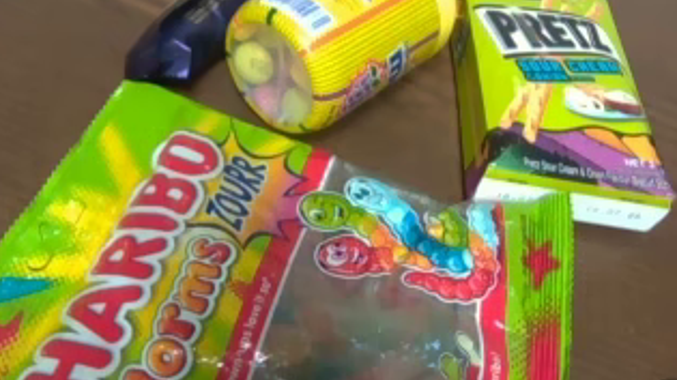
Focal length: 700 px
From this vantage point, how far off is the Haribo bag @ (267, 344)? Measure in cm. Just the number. 20.7
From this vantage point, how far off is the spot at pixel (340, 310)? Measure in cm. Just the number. 22.0
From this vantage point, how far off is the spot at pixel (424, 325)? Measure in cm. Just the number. 22.3
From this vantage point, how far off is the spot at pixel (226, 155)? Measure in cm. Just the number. 26.1
